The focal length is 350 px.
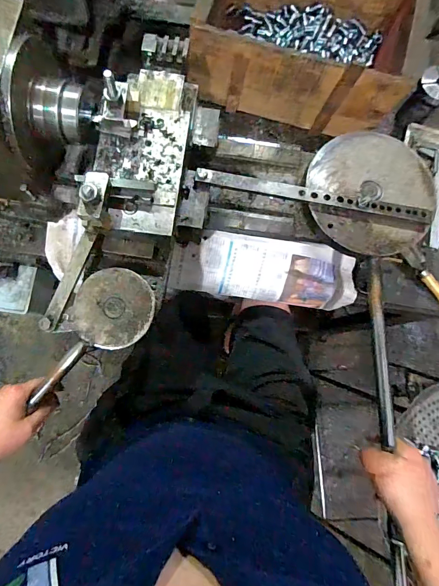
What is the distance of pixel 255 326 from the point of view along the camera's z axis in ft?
2.178

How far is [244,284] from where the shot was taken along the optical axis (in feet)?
2.037

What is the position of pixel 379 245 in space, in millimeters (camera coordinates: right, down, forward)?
(223, -71, 516)

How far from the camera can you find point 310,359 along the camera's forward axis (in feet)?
4.406

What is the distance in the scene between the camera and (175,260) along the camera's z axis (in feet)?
1.971

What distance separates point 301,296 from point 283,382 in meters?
0.150

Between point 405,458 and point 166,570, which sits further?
point 405,458

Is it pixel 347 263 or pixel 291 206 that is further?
pixel 347 263

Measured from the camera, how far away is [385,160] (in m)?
0.536

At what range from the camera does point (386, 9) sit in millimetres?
625

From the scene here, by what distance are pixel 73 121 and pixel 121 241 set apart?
15.4cm

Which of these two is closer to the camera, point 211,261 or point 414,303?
point 211,261

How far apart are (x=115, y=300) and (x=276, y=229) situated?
25.5 cm

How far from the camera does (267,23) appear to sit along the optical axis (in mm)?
672

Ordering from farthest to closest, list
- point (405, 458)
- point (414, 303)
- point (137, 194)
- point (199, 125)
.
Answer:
1. point (414, 303)
2. point (199, 125)
3. point (405, 458)
4. point (137, 194)

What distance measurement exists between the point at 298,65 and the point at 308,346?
3.205 feet

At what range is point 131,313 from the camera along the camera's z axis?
0.429 meters

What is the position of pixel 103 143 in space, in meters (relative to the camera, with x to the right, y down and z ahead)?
(-0.150, -0.193, 0.430)

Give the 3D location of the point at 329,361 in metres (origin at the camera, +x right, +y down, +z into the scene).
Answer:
(0.383, 0.235, 1.300)

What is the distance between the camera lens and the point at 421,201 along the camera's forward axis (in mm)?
521

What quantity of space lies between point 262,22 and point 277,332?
602 mm

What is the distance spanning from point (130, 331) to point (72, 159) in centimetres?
30.5

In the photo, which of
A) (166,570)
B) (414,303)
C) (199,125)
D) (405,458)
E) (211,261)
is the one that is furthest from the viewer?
(414,303)
